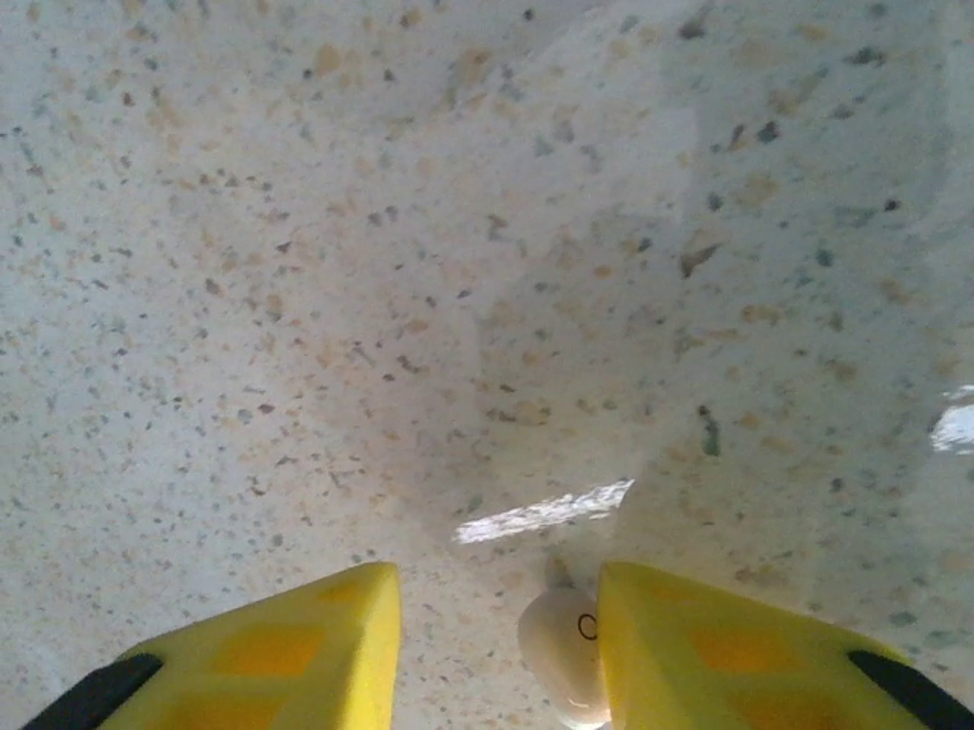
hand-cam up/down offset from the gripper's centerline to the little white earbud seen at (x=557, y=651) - down: 1.2 centimetres
